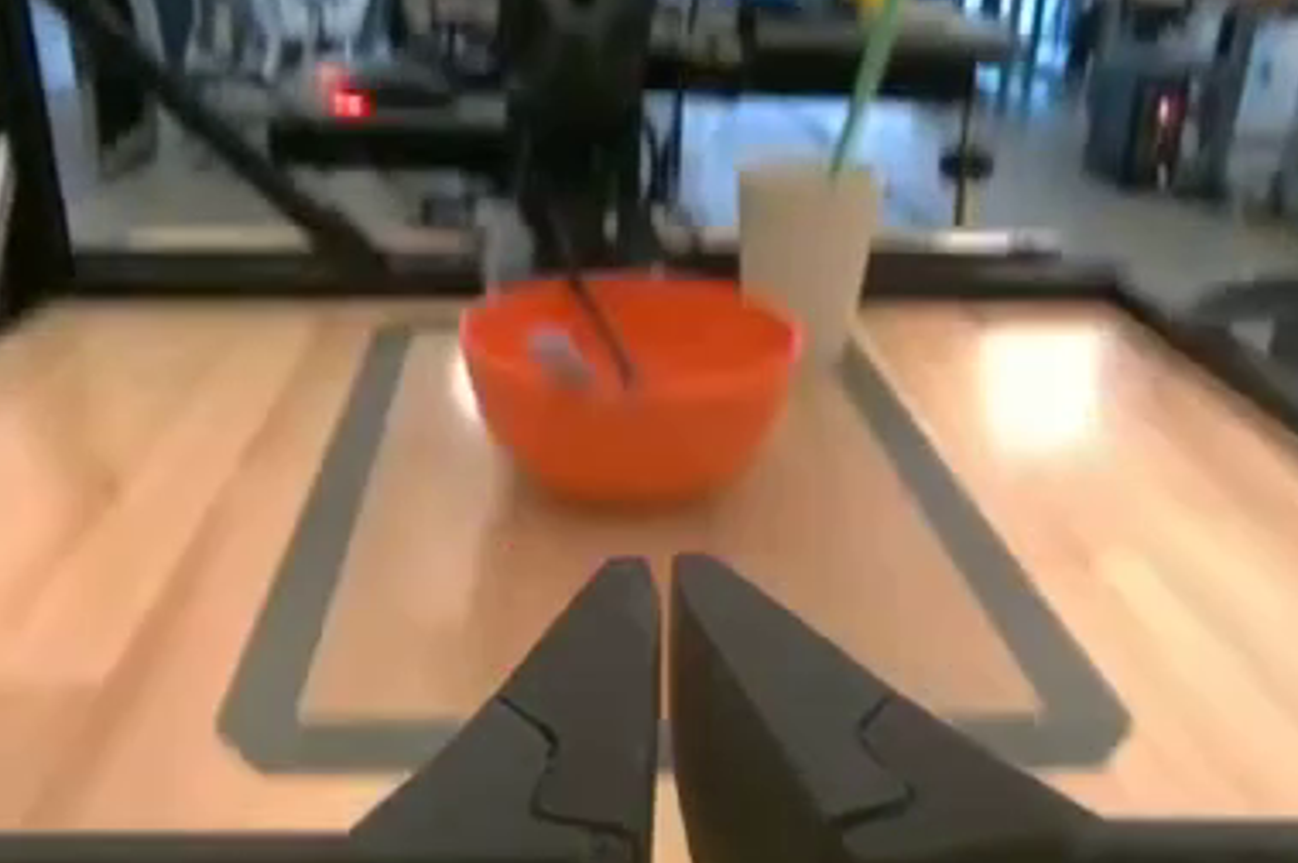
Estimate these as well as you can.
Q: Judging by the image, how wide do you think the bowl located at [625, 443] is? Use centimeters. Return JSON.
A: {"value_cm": 12.7}
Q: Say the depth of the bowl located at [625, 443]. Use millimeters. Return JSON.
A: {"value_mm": 437}
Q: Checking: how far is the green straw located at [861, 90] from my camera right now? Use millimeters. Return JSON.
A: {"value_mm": 617}
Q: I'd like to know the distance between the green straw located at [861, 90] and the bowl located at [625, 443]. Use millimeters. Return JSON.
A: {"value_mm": 299}
